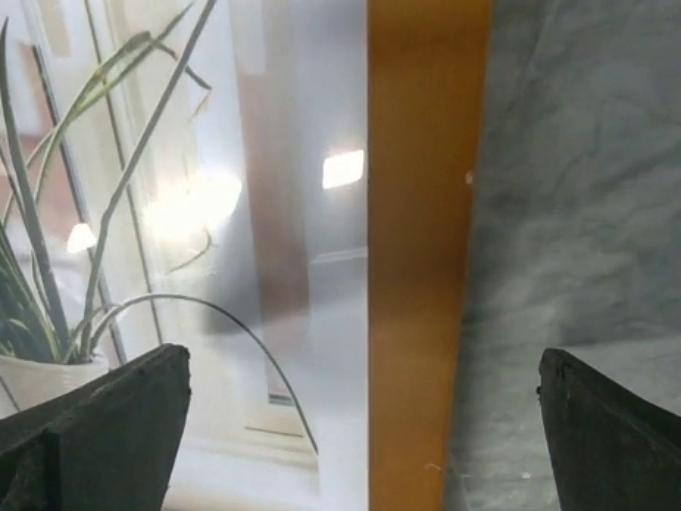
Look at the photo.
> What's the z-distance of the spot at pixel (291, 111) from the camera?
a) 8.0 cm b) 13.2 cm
b
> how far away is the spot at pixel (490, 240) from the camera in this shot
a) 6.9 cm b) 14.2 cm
b
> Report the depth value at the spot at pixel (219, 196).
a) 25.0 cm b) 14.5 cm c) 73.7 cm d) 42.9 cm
b
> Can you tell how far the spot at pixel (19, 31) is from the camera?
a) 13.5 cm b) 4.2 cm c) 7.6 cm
a
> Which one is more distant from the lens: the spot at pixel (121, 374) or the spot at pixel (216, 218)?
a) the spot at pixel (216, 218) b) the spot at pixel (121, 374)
a
